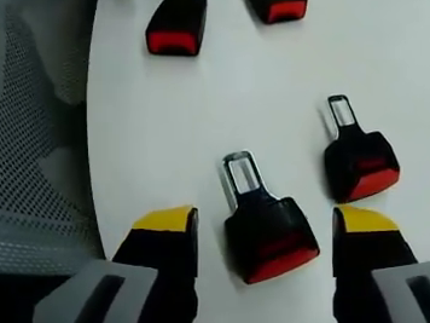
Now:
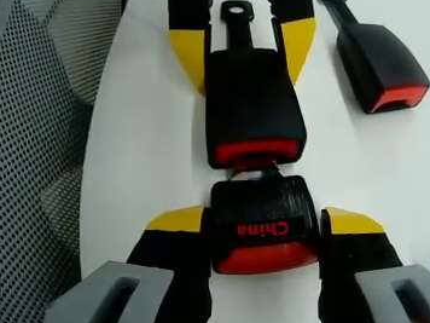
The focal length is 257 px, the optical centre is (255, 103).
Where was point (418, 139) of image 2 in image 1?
[308, 37]
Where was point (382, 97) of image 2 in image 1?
[271, 10]
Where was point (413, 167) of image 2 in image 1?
[304, 52]
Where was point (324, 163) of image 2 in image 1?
[238, 51]
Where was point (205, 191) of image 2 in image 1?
[167, 72]
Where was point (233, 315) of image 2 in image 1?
[190, 140]
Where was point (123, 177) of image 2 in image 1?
[115, 76]
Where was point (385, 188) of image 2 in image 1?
[283, 62]
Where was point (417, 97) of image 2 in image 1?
[300, 10]
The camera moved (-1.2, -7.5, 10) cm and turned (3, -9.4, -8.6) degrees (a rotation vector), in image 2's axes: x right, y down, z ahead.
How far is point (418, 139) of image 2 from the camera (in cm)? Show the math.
Match in image 1: (308, 37)
Lens distortion: too large to triangulate
Estimated depth: about 16.7 cm
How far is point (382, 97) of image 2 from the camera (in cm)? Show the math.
Match in image 1: (271, 10)
Lens distortion: too large to triangulate
Estimated depth: about 15.3 cm
